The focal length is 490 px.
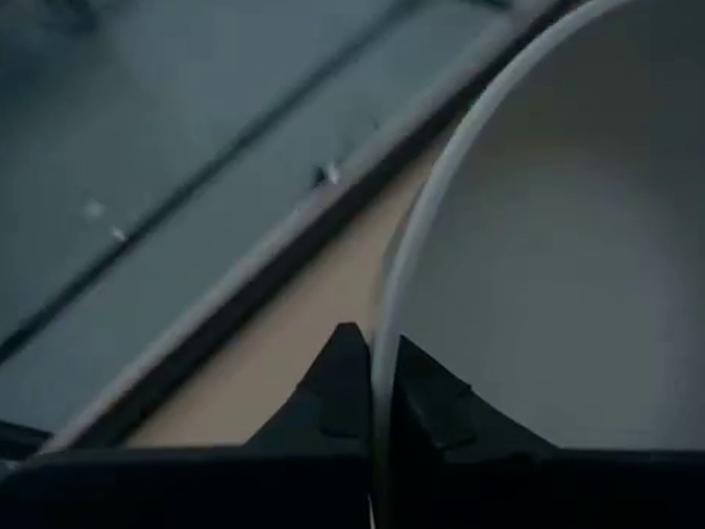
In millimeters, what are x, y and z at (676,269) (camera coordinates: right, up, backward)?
(95, -2, -146)

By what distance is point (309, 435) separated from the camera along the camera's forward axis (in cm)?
6.1

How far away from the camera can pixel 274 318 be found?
33.1 centimetres

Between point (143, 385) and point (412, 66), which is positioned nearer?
point (143, 385)

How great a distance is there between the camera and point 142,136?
1708 mm

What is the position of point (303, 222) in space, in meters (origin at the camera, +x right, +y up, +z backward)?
(-0.036, 0.030, -0.352)

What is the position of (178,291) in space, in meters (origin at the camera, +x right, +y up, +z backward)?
(-0.483, -0.074, -1.347)

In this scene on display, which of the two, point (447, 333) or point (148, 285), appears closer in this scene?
point (447, 333)

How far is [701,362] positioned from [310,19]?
202.2 centimetres

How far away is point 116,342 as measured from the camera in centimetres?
129.7

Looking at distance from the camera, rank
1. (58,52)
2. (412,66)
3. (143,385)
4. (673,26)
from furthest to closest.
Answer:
(58,52) → (412,66) → (143,385) → (673,26)

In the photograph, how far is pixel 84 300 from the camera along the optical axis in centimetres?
138.6

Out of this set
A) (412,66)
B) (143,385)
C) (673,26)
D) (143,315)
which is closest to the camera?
(673,26)

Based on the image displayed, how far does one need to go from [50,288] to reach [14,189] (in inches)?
20.05

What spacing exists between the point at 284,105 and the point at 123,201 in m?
0.62

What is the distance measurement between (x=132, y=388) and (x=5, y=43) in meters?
2.63

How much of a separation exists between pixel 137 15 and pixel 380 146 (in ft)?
7.28

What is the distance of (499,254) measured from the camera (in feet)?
0.42

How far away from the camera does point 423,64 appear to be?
1.65 meters

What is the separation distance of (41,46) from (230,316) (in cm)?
243.8

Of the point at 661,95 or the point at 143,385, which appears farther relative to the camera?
the point at 143,385

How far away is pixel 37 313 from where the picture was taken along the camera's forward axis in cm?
138.8

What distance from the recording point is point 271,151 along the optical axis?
1.56 meters
